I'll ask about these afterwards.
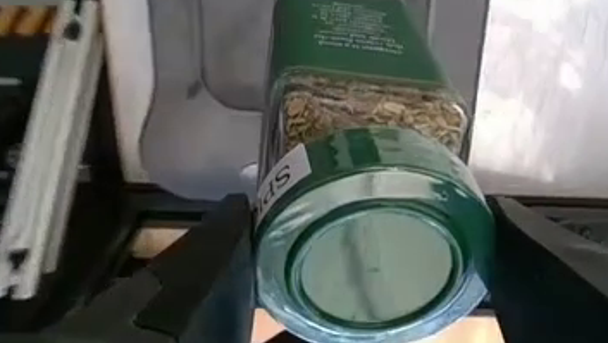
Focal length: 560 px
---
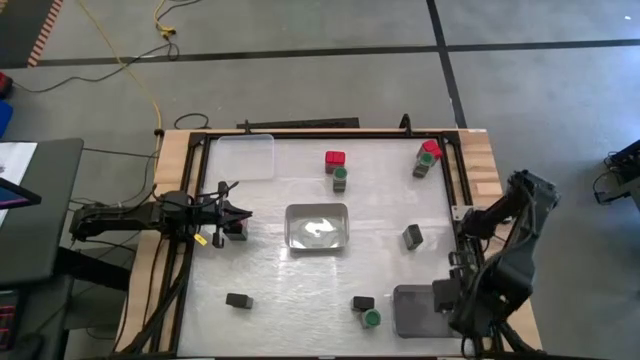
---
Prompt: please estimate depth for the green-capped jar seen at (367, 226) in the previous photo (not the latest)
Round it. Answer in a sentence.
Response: It's 9 centimeters away.

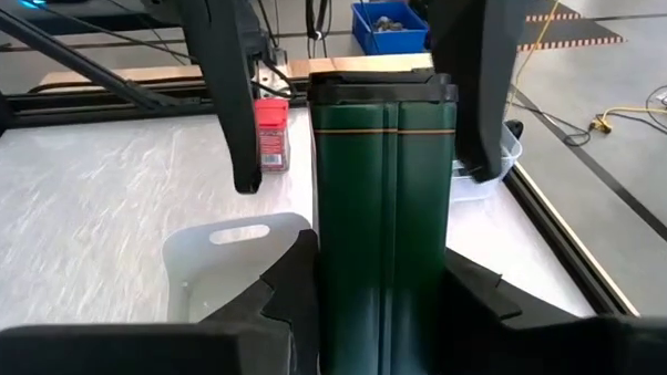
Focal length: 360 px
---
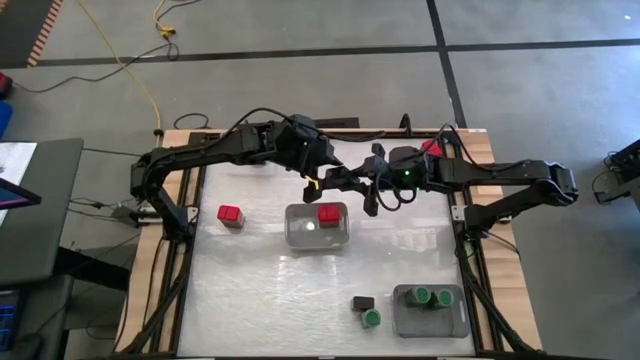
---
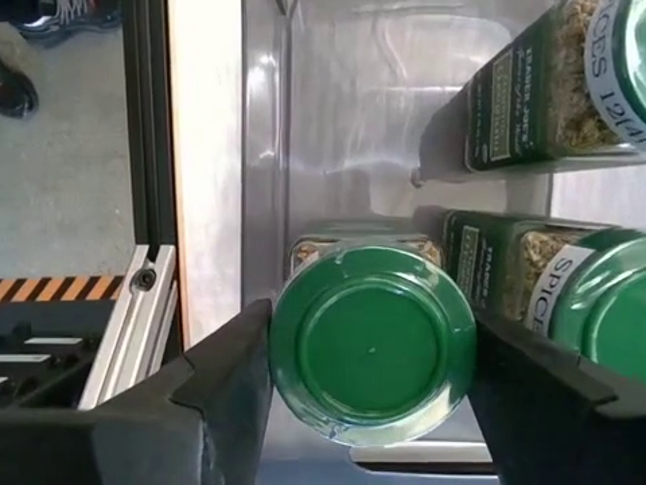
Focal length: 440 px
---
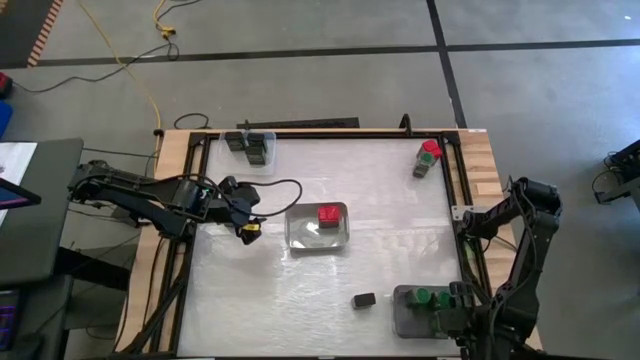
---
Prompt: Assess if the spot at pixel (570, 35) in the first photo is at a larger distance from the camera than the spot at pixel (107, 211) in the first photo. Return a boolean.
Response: false

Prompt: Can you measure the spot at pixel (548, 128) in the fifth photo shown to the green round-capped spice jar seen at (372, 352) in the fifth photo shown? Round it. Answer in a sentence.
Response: It's about 8 centimeters.

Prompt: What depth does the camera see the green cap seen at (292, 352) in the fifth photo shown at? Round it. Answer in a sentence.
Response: I'd say 9 centimeters.

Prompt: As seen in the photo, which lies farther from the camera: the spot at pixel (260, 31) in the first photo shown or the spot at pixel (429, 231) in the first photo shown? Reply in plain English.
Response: The spot at pixel (260, 31) in the first photo shown, I'd say.

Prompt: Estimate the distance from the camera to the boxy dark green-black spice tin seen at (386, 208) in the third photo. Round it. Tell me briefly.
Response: 8 centimeters from the camera.

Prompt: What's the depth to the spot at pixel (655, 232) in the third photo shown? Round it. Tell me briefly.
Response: Depth: 156 centimeters.

